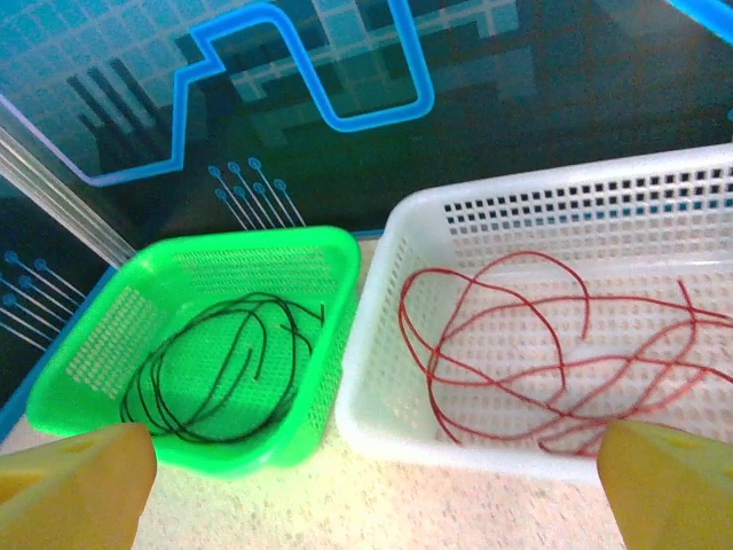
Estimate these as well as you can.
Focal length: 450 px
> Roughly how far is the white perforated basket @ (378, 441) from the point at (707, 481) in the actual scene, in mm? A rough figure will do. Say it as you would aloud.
Two hundred forty-nine millimetres.
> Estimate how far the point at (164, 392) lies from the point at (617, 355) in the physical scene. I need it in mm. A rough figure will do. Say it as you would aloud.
Five hundred two millimetres.
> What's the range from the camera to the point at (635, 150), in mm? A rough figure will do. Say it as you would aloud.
Four hundred forty millimetres.
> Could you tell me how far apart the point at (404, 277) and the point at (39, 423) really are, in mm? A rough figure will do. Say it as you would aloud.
Four hundred eight millimetres.
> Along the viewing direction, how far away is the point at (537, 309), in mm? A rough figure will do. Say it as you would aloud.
Four hundred twenty-nine millimetres.
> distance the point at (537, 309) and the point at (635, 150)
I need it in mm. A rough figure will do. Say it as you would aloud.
One hundred eighty-seven millimetres.
